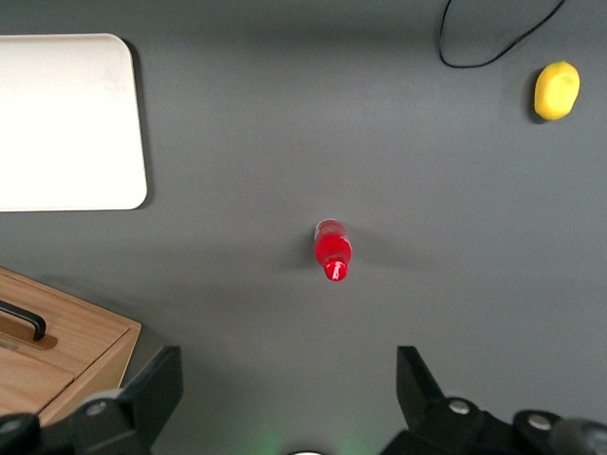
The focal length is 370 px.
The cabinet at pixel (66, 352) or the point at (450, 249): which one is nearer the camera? The cabinet at pixel (66, 352)
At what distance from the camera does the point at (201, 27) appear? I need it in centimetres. 55.3 centimetres
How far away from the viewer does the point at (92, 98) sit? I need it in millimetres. 576 millimetres
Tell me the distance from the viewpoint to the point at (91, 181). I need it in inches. 23.8 inches
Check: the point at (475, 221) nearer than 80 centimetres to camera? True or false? True
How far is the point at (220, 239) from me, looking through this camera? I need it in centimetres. 62.8 centimetres
